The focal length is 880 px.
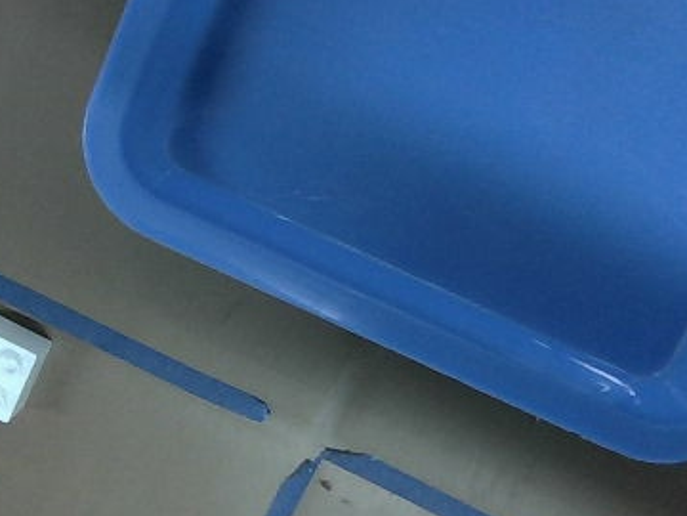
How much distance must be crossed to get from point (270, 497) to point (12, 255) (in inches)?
5.76

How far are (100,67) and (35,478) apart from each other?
0.17m

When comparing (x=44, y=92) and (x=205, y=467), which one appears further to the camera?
(x=205, y=467)

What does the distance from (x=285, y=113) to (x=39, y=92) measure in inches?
3.82

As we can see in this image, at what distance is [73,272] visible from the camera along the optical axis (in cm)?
35.2

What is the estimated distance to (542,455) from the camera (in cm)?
36.6

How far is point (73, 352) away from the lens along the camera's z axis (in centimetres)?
35.9

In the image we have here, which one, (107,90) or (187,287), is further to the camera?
(187,287)

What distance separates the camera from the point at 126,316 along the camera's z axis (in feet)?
1.17

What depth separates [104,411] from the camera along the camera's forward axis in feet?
1.19

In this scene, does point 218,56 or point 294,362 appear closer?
point 218,56

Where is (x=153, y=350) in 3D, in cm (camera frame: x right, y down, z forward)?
(-7.8, 3.8, 35.8)

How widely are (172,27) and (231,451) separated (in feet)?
0.56

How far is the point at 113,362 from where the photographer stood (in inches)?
14.14

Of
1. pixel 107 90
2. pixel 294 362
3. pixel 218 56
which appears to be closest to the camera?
pixel 107 90

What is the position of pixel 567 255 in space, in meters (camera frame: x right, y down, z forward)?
(0.087, -0.001, 0.350)

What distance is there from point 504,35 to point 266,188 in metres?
0.11

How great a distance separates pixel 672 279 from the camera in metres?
0.35

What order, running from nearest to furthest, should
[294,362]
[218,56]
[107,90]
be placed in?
[107,90]
[218,56]
[294,362]

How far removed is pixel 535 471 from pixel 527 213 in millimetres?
106

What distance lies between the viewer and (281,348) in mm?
358

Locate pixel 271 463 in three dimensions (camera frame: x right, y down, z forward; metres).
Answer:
(-0.030, 0.085, 0.367)

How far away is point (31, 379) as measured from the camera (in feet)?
1.15
